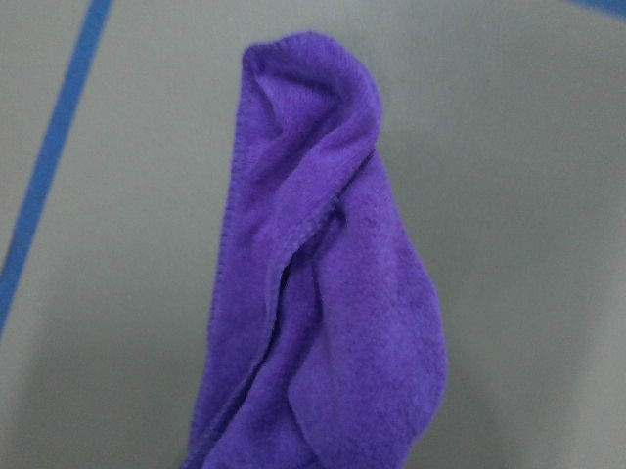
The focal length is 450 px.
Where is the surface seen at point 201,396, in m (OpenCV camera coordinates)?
(-0.049, 0.071, 0.196)

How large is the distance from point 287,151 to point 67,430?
157mm

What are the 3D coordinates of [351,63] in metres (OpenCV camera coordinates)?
(0.016, -0.070, 0.188)

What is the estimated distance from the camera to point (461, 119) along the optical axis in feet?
0.655

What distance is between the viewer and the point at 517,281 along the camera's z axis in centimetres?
19.9

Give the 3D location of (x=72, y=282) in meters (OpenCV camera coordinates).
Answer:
(-0.107, 0.022, 0.201)

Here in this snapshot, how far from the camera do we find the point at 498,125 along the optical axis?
7.85 inches

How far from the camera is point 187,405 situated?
200 millimetres

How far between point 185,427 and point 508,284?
0.156 m

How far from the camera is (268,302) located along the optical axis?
186 mm

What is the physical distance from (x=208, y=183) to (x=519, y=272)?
14.3 centimetres

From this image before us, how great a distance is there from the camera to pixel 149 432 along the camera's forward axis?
200 mm

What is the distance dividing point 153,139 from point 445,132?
13.0cm

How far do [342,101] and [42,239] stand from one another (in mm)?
146

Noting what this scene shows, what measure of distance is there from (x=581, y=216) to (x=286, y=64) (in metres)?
0.145

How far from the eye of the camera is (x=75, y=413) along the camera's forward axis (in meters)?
0.201

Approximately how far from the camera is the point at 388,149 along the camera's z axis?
200mm

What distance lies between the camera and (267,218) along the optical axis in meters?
0.195
